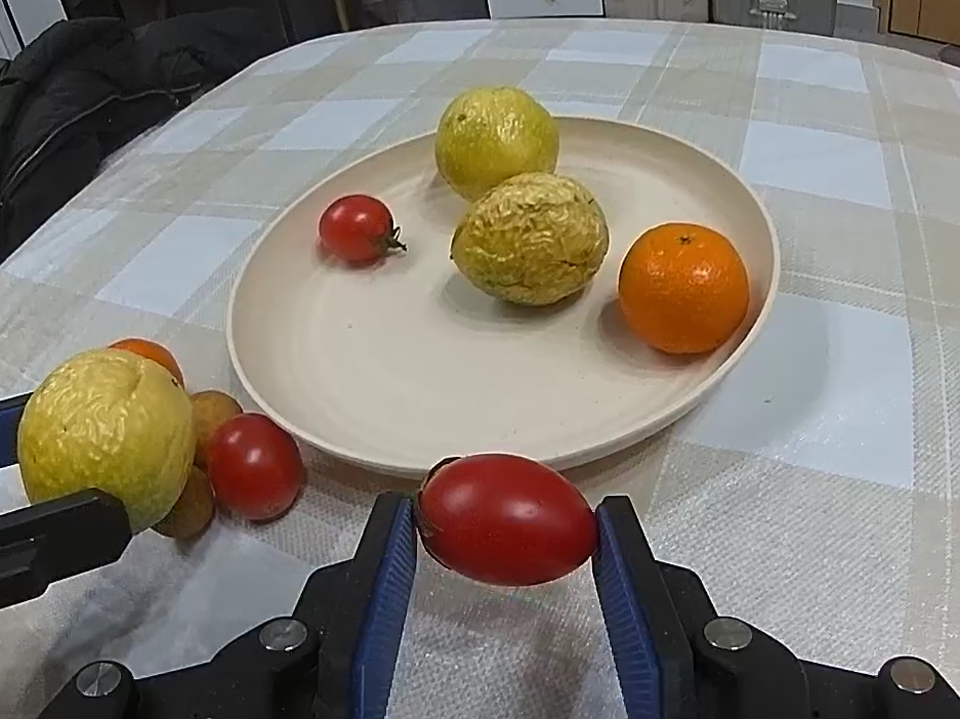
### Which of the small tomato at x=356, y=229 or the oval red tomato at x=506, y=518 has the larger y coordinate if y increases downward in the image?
the oval red tomato

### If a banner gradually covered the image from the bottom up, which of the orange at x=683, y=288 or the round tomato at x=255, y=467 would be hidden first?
the round tomato

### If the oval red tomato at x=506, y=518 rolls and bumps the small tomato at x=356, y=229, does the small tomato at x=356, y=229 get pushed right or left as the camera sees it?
left

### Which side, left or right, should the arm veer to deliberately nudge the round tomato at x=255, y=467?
left

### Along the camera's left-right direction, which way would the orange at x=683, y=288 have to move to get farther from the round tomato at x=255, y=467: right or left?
right

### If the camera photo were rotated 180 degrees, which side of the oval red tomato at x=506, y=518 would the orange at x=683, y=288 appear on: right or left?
left

